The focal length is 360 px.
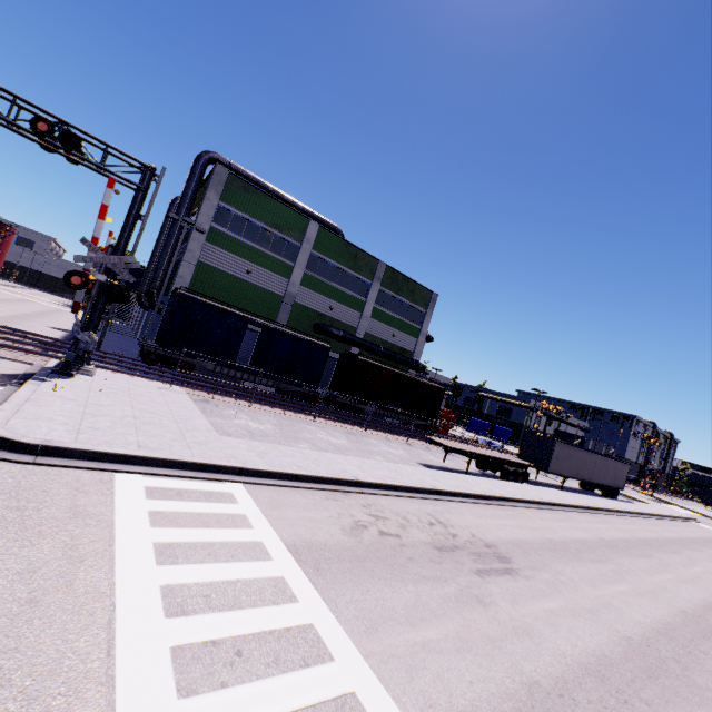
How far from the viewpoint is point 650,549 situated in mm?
17031

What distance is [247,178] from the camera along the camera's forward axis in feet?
91.7

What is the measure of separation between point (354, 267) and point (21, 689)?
32594 mm

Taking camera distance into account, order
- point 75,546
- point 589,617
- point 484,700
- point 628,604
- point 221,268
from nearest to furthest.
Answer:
point 484,700 → point 75,546 → point 589,617 → point 628,604 → point 221,268

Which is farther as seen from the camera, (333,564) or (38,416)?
(38,416)

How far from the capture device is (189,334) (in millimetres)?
21656

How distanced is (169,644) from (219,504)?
3.75m

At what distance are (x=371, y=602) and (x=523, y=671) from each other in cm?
244

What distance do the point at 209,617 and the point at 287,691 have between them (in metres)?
1.32

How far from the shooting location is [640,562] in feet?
45.9

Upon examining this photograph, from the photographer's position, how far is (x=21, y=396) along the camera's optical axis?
9.46m

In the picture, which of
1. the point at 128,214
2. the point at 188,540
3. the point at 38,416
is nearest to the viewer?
the point at 188,540

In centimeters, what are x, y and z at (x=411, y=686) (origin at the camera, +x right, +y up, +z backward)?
(69, -413, -444)

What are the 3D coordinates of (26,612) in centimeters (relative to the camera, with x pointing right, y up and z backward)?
(-352, -274, -380)

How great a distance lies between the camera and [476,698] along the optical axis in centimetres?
459

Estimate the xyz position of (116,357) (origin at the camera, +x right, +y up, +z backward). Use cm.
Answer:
(-1352, -9, -2008)

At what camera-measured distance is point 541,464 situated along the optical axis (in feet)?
92.2

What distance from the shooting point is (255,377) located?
24.4 metres

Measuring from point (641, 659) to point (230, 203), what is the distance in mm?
30346

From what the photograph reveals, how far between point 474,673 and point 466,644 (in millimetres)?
586

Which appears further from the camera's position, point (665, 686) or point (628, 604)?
point (628, 604)

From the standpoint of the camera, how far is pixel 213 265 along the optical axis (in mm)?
26656

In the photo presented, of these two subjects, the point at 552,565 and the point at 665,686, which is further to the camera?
the point at 552,565
